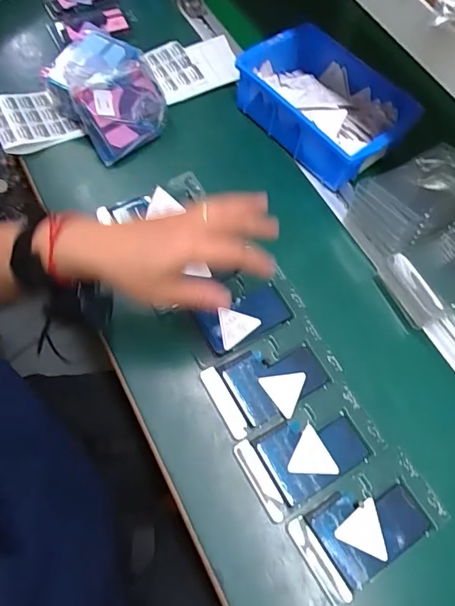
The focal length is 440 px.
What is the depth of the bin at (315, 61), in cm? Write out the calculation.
Opposite edges: (253, 45), (381, 157)
True span ≈ 21.2 cm
Span in pixels = √((381 − 253)² + (157 − 45)²) = 170 px
Depth = focal length × true span / span in pixels = 440 × 21.2 / 170 = 54.9 cm
